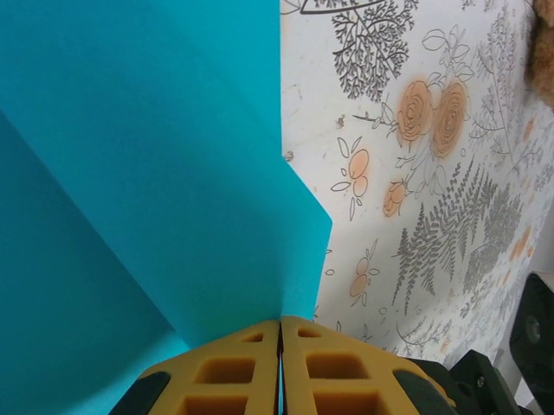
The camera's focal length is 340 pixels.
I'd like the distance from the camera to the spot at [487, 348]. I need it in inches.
19.3 inches
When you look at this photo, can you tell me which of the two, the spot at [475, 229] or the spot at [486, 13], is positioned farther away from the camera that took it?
The spot at [475, 229]
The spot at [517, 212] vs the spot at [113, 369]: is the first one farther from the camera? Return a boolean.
True
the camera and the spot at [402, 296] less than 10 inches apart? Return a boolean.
True
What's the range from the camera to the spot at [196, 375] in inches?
2.5 inches
